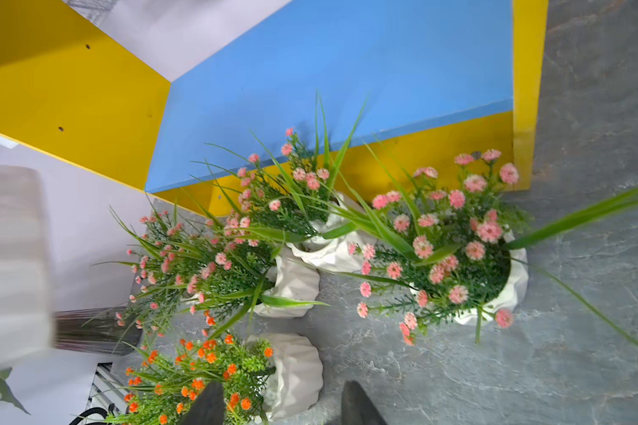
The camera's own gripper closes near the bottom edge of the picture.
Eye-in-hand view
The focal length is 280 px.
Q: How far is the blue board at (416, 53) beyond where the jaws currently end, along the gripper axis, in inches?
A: 7.3 inches more.
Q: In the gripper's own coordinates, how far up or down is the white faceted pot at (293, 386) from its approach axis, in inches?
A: Move the gripper 7.2 inches down.
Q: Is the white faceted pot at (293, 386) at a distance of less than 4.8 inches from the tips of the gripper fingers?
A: No
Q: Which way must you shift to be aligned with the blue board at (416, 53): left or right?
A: right
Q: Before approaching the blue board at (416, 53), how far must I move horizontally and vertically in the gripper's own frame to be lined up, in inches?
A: You'd move 4.0 inches right and 4.3 inches up.
